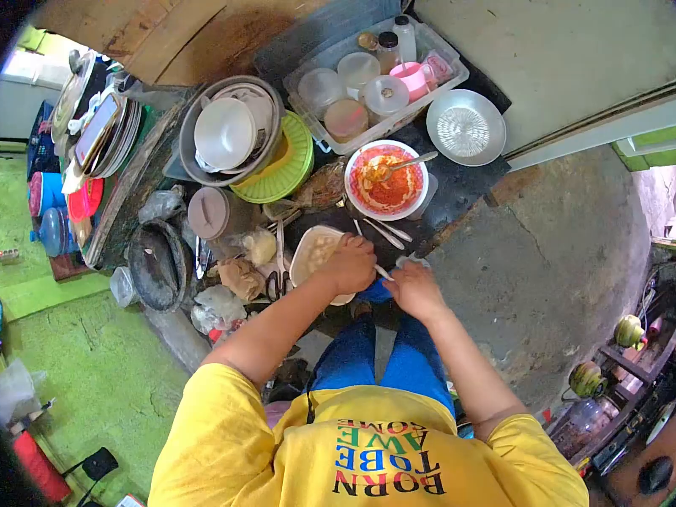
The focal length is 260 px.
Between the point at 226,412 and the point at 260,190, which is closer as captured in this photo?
the point at 226,412

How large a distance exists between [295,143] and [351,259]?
263mm

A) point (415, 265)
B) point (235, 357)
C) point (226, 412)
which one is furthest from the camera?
point (415, 265)

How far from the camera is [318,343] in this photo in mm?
1211

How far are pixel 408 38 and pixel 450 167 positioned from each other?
0.331 m

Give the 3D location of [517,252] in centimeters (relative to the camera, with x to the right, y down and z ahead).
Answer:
(89.3, -0.2, 107.6)

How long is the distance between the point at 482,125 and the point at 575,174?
1.084m

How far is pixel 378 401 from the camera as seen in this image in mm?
424

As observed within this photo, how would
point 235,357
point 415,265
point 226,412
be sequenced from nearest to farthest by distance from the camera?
1. point 226,412
2. point 235,357
3. point 415,265

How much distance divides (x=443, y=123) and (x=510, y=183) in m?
0.779

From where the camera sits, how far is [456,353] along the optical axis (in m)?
0.390

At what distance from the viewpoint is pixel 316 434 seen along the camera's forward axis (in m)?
0.248

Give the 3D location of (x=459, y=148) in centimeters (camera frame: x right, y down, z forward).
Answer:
(26.9, -23.7, 50.4)

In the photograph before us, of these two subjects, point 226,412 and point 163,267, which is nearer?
point 226,412

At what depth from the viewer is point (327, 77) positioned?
1.537 ft

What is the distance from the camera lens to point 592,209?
91.6 cm

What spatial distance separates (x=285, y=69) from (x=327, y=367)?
28.38 inches

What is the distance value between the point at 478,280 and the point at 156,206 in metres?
1.307

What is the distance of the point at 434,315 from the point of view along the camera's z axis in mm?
436

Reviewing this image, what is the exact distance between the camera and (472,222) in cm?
110.5

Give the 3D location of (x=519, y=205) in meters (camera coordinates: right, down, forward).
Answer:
(0.886, -0.233, 1.038)

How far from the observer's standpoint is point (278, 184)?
509 mm
